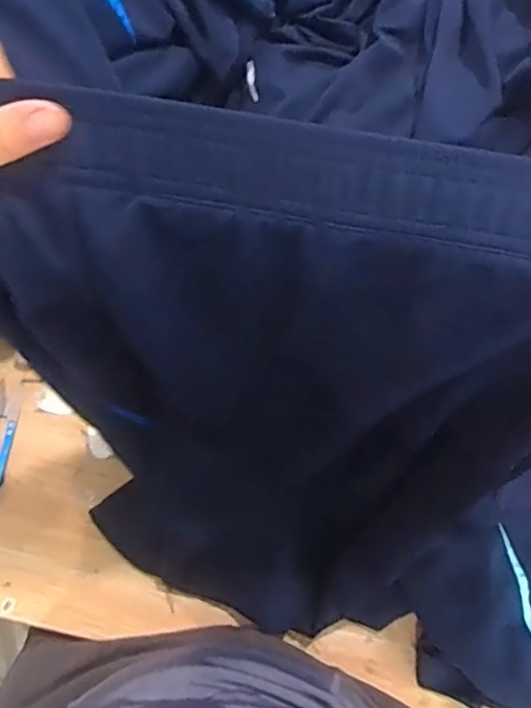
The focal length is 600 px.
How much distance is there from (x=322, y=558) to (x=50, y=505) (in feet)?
0.850

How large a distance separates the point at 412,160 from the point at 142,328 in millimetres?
160

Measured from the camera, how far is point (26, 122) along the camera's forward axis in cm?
22.7

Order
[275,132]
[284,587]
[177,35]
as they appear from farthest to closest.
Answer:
[177,35]
[284,587]
[275,132]

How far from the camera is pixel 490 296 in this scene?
0.258 meters

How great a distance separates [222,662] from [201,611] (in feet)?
0.267

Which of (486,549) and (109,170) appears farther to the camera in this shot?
(486,549)

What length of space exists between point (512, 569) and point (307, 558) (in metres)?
0.180

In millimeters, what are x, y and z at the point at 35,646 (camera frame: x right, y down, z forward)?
(-198, 251, 557)

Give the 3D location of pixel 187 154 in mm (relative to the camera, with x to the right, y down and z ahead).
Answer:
(-32, -82, 240)

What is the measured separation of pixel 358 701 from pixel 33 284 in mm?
385

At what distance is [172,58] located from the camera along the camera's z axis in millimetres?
562

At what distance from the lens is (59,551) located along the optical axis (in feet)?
1.849

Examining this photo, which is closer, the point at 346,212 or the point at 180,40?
the point at 346,212

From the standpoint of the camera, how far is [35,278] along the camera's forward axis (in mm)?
286

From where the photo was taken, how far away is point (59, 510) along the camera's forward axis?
0.576 m

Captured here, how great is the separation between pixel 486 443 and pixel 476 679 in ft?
0.830

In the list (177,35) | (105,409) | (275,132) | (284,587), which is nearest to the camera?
(275,132)

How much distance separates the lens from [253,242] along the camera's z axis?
0.860 feet

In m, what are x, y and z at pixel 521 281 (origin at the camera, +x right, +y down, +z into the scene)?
(0.110, -0.031, 0.248)

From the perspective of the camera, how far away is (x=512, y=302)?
0.257 meters

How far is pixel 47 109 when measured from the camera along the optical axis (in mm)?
229
